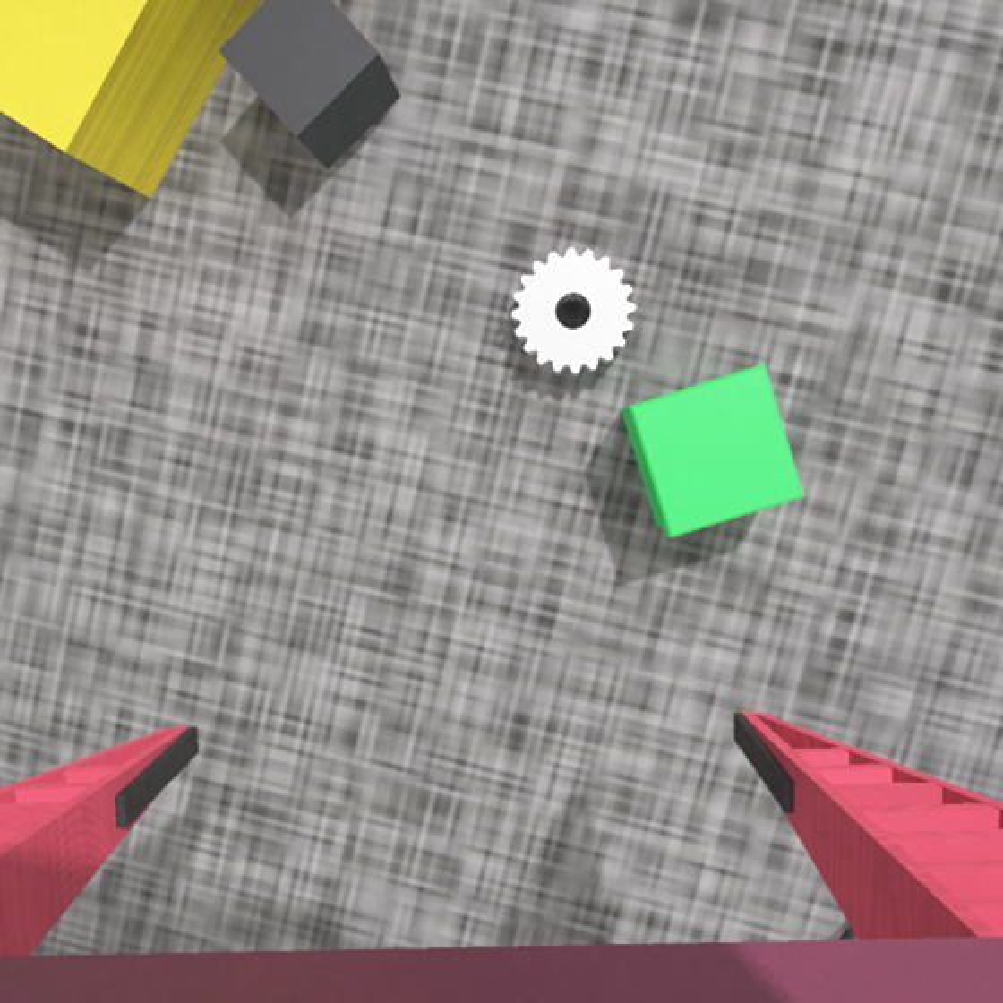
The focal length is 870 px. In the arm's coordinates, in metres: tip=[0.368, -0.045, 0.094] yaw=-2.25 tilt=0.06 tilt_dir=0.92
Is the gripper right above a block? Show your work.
Block: at (713, 452)
Going straight down, the gripper lands at: (501, 617)
Gap right in the image ≈ 0.051 m
Gap up in the image ≈ 0.044 m
Image right, in the arm's axes = (cos(yaw), sin(yaw)) = (cos(-2.25), sin(-2.25)) = (-0.628, -0.778)
Image up, in the arm's axes = (-sin(yaw), cos(yaw)) = (0.778, -0.628)
Move = gap right × image right + gap up × image up = 0.051 × (-0.628, -0.778) + 0.044 × (0.778, -0.628) = (0.002, -0.067) m
Goal = tip + move = (0.368, -0.045) + (0.002, -0.067) = (0.370, -0.112) m
Length of the move = √(0.002² + (-0.067)²) = 0.067 m
Lined up (within 0.02 m)? 0.067 ≥ 0.02, so no
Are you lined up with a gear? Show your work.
Gear: at (582, 289)
Going straight down, the gripper lands at: (501, 617)
Gap right in the image ≈ 0.023 m
Gap up in the image ≈ 0.083 m
Image right, in the arm's axes = (cos(yaw), sin(yaw)) = (cos(-2.25), sin(-2.25)) = (-0.628, -0.778)
Image up, in the arm's axes = (-sin(yaw), cos(yaw)) = (0.778, -0.628)
Move = gap right × image right + gap up × image up = 0.023 × (-0.628, -0.778) + 0.083 × (0.778, -0.628) = (0.050, -0.070) m
Goal = tip + move = (0.368, -0.045) + (0.050, -0.070) = (0.418, -0.115) m
Length of the move = √(0.050² + (-0.070)²) = 0.086 m
Lined up (within 0.02 m)? 0.086 ≥ 0.02, so no
